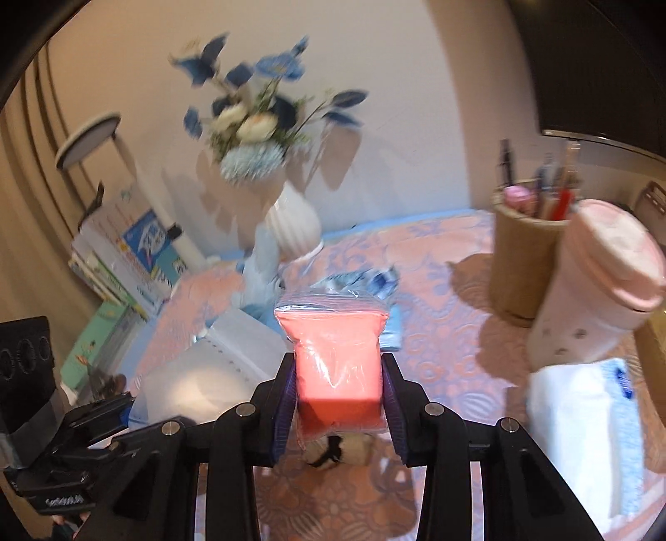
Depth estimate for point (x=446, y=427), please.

3 in

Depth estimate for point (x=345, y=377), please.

4 in

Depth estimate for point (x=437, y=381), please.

8 in

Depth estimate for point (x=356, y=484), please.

6 in

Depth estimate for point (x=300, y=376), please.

4 in

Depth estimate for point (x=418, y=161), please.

14 in

